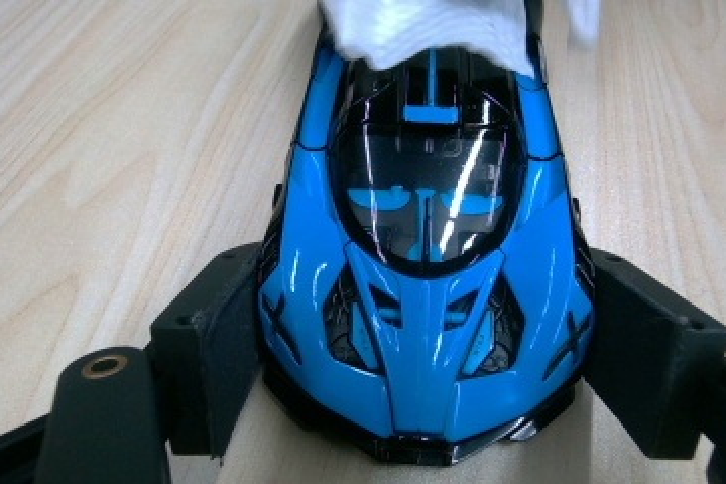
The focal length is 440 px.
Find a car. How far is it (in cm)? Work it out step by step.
Location: (426, 269)
Endpoints: (263, 246), (587, 246)
Size in the image = 587 - 263 = 324 px
Physical size ~ 6.1 cm
Distance from the camera = focal length * physical size / size in the image = 440 * 6.1 / 324 = 8.3 cm
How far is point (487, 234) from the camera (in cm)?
7.8
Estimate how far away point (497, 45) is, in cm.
9.0
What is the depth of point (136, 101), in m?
0.14
